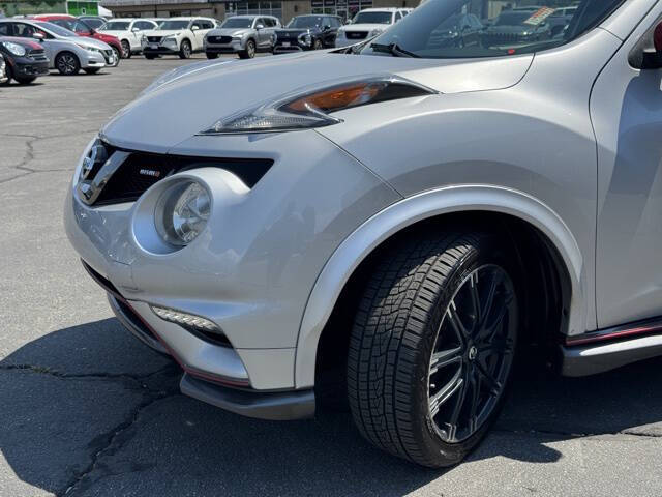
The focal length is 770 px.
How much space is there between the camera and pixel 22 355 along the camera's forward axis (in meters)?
3.64

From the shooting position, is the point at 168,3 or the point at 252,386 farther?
the point at 168,3

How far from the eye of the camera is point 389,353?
2350 mm

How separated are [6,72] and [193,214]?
54.3ft

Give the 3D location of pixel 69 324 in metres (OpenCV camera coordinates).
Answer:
(-1.36, 0.40, 4.00)

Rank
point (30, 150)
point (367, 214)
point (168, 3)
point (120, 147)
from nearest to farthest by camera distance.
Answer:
point (367, 214), point (120, 147), point (30, 150), point (168, 3)

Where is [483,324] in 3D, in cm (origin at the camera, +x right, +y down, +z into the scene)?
(53, 26, 267)

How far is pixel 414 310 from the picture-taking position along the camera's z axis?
234cm

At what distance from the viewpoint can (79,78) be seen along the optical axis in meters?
20.3

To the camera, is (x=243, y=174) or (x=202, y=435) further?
(x=202, y=435)

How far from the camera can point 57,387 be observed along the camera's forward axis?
3318 millimetres

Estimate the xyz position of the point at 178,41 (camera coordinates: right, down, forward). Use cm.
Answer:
(-616, -833, 3105)

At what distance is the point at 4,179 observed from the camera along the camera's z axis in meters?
7.52

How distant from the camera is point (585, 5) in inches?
111

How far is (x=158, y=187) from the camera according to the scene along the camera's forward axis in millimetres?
2369

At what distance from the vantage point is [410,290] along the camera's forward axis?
2346mm

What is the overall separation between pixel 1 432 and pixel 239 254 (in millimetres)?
1451

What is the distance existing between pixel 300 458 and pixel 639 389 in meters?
1.53

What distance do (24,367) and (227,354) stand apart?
1.64 m

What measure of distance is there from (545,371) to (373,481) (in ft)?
3.20

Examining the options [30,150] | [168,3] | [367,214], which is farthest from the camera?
[168,3]

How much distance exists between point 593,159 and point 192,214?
1302 mm

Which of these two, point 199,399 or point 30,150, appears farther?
point 30,150
